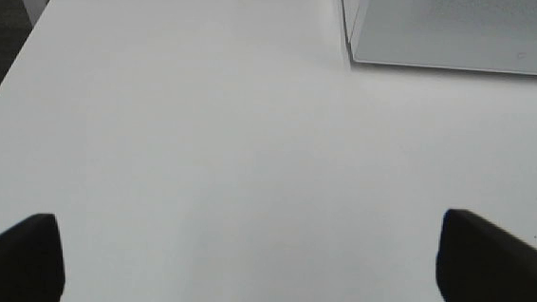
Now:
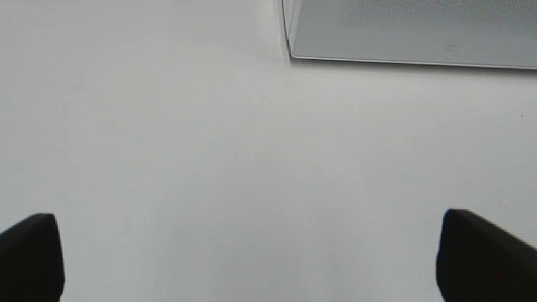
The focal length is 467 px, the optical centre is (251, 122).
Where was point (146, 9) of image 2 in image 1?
[207, 10]
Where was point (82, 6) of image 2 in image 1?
[145, 5]
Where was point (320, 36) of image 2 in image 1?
[385, 40]
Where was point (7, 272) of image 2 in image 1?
on the gripper
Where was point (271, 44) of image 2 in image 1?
[332, 47]
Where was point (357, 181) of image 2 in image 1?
[422, 192]
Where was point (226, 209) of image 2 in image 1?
[285, 214]
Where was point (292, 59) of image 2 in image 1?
[353, 63]
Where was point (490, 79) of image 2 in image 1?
out of view
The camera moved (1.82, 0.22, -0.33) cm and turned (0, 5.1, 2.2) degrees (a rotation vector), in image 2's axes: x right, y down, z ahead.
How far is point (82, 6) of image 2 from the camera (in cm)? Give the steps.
Match in image 1: (145, 5)
Lens distortion: small
Corrected for the turn = (145, 5) rotated by (0, -5.1, -2.2) degrees = (96, 7)
Shift in x = 96 − 82 = 14 px
Pixels from centre = 96 − 251 = -155 px
Depth = (focal length × move right − pixels from centre × move ahead) / shift = (467 × 1.82 − (-155) × (-0.33)) / 14 = (849.94 − 51.15) / 14 = 798.79 / 14 = 57.1 cm
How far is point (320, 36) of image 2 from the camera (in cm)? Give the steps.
Match in image 1: (385, 40)
Lens distortion: small
Corrected for the turn = (385, 40) rotated by (0, -5.1, -2.2) degrees = (338, 38)
Shift in x = 338 − 320 = 18 px
Pixels from centre = 338 − 251 = 87 px
Depth = (focal length × move right − pixels from centre × move ahead) / shift = (467 × 1.82 − 87 × (-0.33)) / 18 = (849.94 − (-28.71)) / 18 = 878.65 / 18 = 48.8 cm
